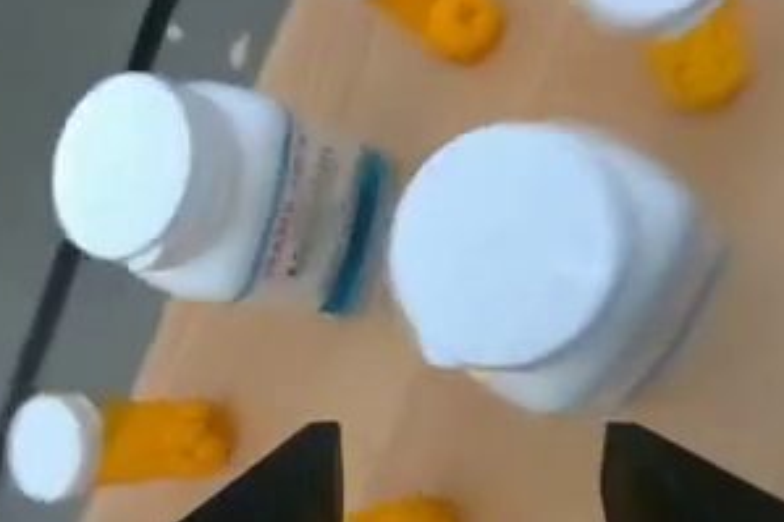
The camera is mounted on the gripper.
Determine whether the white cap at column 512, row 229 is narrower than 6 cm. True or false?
true
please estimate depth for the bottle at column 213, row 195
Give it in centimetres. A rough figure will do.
It's 17 cm away.
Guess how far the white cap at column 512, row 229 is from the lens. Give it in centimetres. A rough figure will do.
Approximately 13 cm.
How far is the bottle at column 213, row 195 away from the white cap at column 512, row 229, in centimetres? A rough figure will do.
I get 7 cm.
